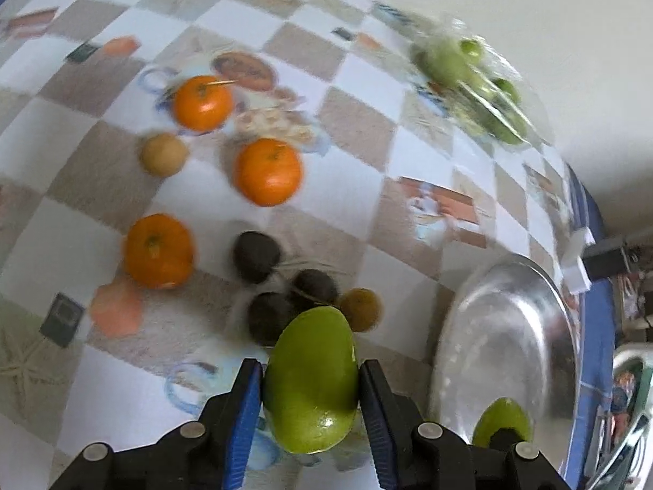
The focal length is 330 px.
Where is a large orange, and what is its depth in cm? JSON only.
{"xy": [159, 245], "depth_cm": 13.9}
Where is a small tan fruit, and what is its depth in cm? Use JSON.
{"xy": [164, 153], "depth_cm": 15.8}
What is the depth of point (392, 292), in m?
0.218
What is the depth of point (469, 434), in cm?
21.9
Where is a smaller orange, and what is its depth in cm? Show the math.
Pixel: (269, 169)
Edges: (253, 202), (283, 142)
Size in pixels = √((283 − 253)² + (202 − 142)²) = 67 px
True size ≈ 3.7 cm
Distance from the camera = focal length × true size / size in pixels = 330 × 3.7 / 67 = 18.2 cm
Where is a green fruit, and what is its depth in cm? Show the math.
Pixel: (311, 376)
Edges: (264, 379), (358, 379)
Size in pixels = 358 − 264 = 94 px
True size ≈ 3.3 cm
Distance from the camera = focal length × true size / size in pixels = 330 × 3.3 / 94 = 11.6 cm
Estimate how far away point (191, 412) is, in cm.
15.3
